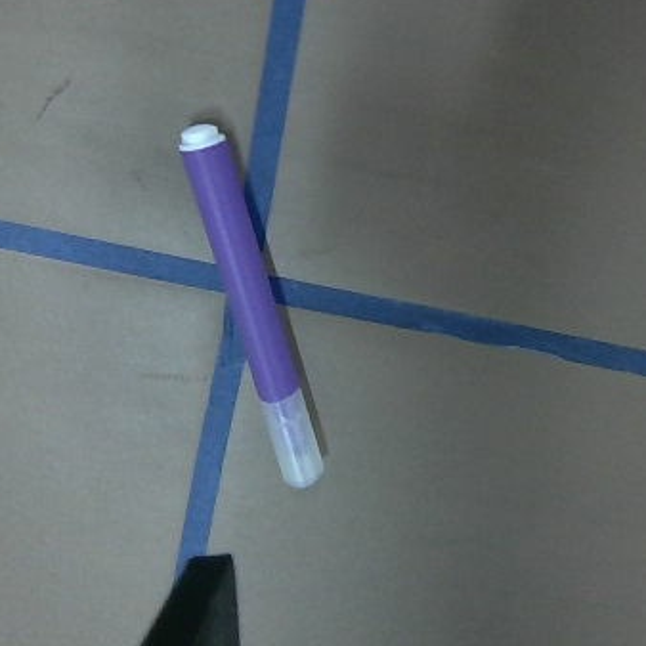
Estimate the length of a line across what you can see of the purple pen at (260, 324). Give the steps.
Physical span: about 13.7 cm
Opposite edges: (197, 124), (310, 483)
Span in the image = sqrt((310 - 197)^2 + (483 - 124)^2) = 376 px
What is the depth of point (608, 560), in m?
0.360
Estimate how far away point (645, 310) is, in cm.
32.6
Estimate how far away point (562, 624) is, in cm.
36.8
